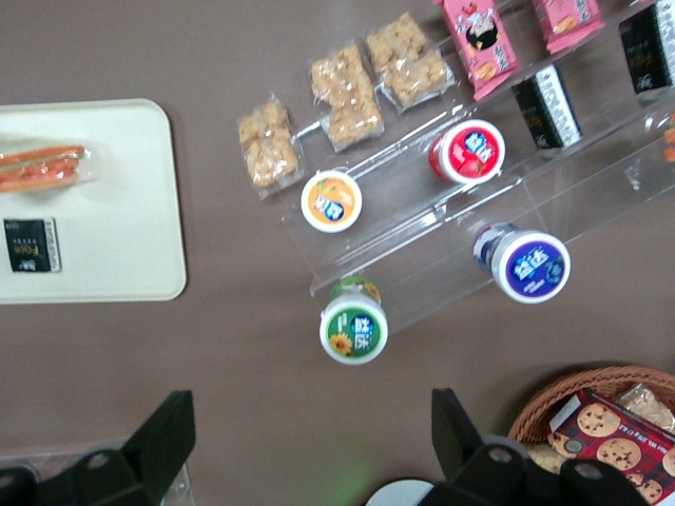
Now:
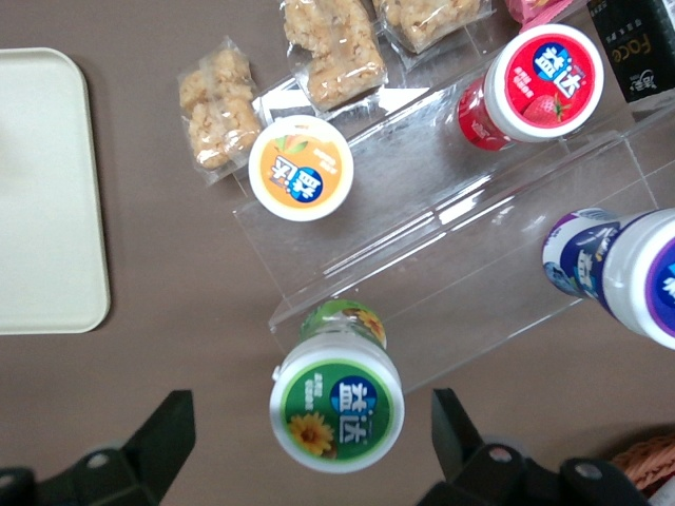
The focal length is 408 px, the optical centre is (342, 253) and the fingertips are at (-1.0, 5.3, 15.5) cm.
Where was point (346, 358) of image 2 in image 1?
[359, 305]
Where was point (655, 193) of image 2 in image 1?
[542, 215]
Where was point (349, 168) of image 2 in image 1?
[359, 200]
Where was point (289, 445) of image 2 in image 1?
[329, 350]
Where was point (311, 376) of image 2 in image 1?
[341, 315]
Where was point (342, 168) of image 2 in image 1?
[355, 201]
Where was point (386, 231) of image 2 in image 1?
[382, 231]
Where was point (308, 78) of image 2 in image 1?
[329, 124]
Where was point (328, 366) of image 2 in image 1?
[349, 309]
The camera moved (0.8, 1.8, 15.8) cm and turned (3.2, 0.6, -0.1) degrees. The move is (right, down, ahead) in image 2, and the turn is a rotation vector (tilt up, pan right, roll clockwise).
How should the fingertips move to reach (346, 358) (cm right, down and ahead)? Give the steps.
Same point in image 1: (359, 305)
Lens distortion: small
With the camera's turn undone = (359, 305) rotated by (-3.2, -0.6, 0.1) degrees = (355, 328)
Disparity in y = 328 - 358 = -30 px
Pixels from centre = 328 - 253 = 75 px
Depth = (focal length × move down - pixels from centre × move ahead) / disparity = (408 × 1.8 - 75 × 15.8) / (-30) = (734.4 - 1185) / (-30) = -450.6 / (-30) = 15.0 cm
Right of the camera = (x - centre x) × depth / focal length = (346 - 342) × 15.0 / 408 = 0.1 cm
Down from the camera = (y - centre y) × depth / focal length = (358 - 253) × 15.0 / 408 = 3.9 cm
From the fingertips = (right, down, depth) - fingertips = (0.1, 3.9, 15.0) - (-1.0, 5.3, 15.5) = (1.1, -1.4, -0.5) cm
Between the fingers? maybe
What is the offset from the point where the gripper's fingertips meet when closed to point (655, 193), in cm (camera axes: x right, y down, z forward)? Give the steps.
Same point in image 1: (542, 215)
Lens distortion: small
With the camera's turn undone = (542, 215) rotated by (-3.2, -0.6, 0.1) degrees = (536, 238)
Disparity in x = 536 - 655 = -119 px
Pixels from centre = 536 - 342 = 194 px
Depth = (focal length × move right - pixels from centre × move ahead) / disparity = (408 × 0.8 - 194 × 15.8) / (-119) = (326.4 - 3065.2) / (-119) = -2738.8 / (-119) = 23.0 cm
Right of the camera ≈ 17.9 cm
Down from the camera ≈ -3.4 cm
From the fingertips = (right, down, depth) - fingertips = (17.9, -3.4, 23.0) - (-1.0, 5.3, 15.5) = (18.9, -8.7, 7.5) cm
Between the fingers? no
